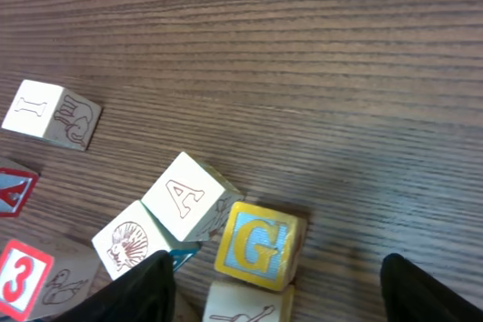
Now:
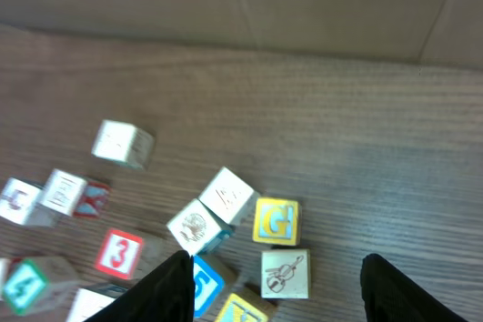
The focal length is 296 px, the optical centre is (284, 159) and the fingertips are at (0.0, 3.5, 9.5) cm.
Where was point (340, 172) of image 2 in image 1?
[367, 162]
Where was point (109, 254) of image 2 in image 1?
[3, 279]
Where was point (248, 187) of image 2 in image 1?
[218, 185]
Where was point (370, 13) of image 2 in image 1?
out of view
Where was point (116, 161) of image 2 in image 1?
[39, 138]
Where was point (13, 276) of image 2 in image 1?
out of view
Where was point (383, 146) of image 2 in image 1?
[436, 124]
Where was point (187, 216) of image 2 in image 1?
[121, 226]
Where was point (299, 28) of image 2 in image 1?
out of view
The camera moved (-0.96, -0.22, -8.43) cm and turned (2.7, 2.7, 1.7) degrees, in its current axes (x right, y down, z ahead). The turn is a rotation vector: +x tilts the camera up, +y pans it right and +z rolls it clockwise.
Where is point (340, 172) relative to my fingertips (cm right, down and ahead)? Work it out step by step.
Same point in image 1: (367, 162)
Lens distortion: small
Corrected for the turn = (367, 162) rotated by (-2.7, -2.7, -1.7) degrees = (353, 174)
Disparity in x = 353 - 340 = 13 px
Pixels from centre = 353 - 284 = 69 px
Depth = (focal length · move right - pixels from centre · move ahead) / disparity = (296 · (-0.96) - 69 · (-8.43)) / 13 = (-284.16 - (-581.67)) / 13 = 297.51 / 13 = 22.9 cm
Right of the camera = (x - centre x) · depth / focal length = (340 - 284) · 22.9 / 296 = 4.3 cm
Down from the camera = (y - centre y) · depth / focal length = (172 - 159) · 22.9 / 296 = 1.0 cm
Offset = (right, down, depth) - fingertips = (4.3, 1.0, 22.9) - (0.0, 3.5, 9.5) = (4.3, -2.5, 13.4) cm
Between the fingers? no
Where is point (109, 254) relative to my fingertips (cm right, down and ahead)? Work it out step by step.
Same point in image 1: (3, 279)
Lens distortion: small
Corrected for the turn = (3, 279) rotated by (-2.7, -2.7, -1.7) degrees = (-27, 311)
Disparity in x = -27 - 109 = -136 px
Pixels from centre = -27 - 284 = -311 px
Depth = (focal length · move right - pixels from centre · move ahead) / disparity = (296 · (-0.96) - (-311) · (-8.43)) / (-136) = (-284.16 - 2621.73) / (-136) = -2905.89 / (-136) = 21.4 cm
Right of the camera = (x - centre x) · depth / focal length = (109 - 284) · 21.4 / 296 = -12.7 cm
Down from the camera = (y - centre y) · depth / focal length = (254 - 159) · 21.4 / 296 = 6.9 cm
Offset = (right, down, depth) - fingertips = (-12.7, 6.9, 21.4) - (0.0, 3.5, 9.5) = (-12.7, 3.4, 11.9) cm
Between the fingers? no
